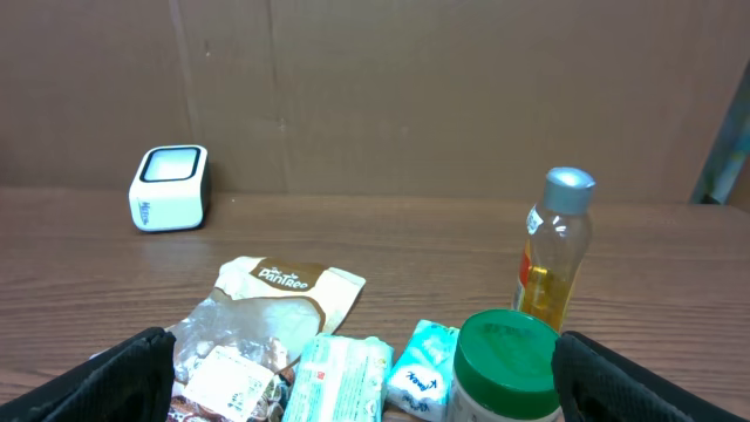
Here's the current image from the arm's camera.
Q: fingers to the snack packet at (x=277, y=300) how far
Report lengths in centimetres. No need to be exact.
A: 28 centimetres
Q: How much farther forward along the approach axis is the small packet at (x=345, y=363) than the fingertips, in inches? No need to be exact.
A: 5 inches
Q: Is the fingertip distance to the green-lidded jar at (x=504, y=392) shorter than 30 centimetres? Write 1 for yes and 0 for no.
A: 1
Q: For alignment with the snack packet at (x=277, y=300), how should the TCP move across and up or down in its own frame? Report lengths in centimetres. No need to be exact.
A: left: 9 centimetres and down: 16 centimetres
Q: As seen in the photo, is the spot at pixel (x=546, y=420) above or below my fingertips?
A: below
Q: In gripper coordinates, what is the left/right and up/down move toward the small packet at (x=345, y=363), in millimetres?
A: left: 21 millimetres and down: 149 millimetres
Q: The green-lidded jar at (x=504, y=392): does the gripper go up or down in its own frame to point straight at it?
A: down
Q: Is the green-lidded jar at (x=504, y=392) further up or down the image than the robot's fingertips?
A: down
